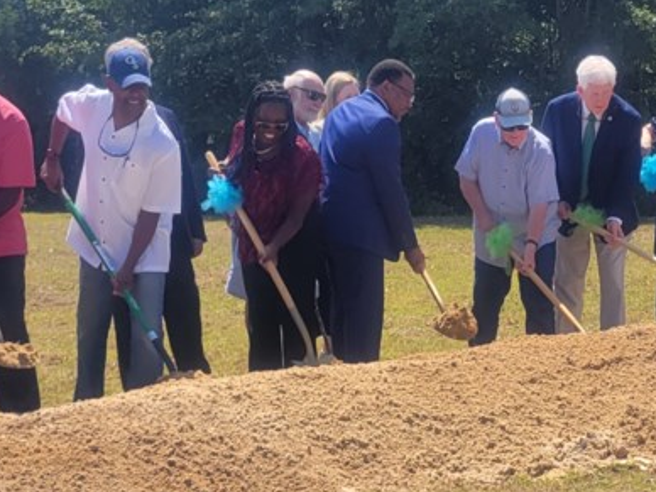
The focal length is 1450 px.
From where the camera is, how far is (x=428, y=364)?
6642 mm

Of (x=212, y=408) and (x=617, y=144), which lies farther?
(x=617, y=144)

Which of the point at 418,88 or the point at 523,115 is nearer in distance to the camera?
the point at 523,115

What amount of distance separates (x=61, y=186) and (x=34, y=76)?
3144cm

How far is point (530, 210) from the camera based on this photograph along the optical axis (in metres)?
7.87

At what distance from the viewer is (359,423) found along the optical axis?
6.07 m

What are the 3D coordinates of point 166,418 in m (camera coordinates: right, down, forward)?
(-0.63, 0.68, 5.79)

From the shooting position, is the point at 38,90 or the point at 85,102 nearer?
the point at 85,102

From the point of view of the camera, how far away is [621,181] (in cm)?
816

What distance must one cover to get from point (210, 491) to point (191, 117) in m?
26.1

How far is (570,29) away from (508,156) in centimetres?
2166

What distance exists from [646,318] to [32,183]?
6.32 meters

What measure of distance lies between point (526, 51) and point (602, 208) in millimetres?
21434

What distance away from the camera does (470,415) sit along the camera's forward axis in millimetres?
6255

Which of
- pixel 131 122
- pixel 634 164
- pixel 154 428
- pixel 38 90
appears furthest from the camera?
pixel 38 90

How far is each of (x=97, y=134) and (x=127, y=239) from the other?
20.1 inches

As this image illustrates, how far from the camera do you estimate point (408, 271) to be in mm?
15259

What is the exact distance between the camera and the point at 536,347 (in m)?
6.89

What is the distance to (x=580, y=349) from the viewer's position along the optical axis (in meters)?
6.85

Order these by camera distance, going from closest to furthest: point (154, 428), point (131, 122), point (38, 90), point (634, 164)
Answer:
point (154, 428)
point (131, 122)
point (634, 164)
point (38, 90)

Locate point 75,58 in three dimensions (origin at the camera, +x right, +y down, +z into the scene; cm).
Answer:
(-580, -435, 3462)

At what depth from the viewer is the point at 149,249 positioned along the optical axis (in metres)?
6.94

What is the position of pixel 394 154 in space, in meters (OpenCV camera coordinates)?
(0.35, -0.47, 7.51)
